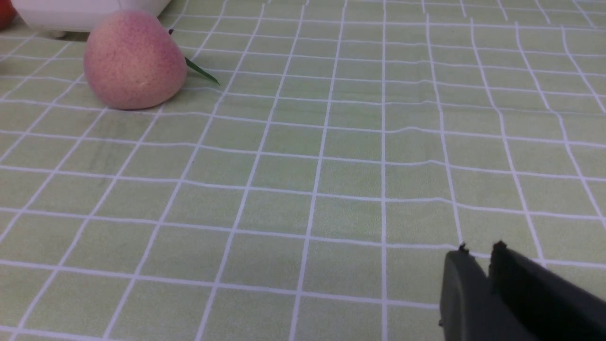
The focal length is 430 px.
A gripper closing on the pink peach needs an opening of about 3.0 in.
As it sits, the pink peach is 2.9 in tall.
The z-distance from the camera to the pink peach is 13.0 in.
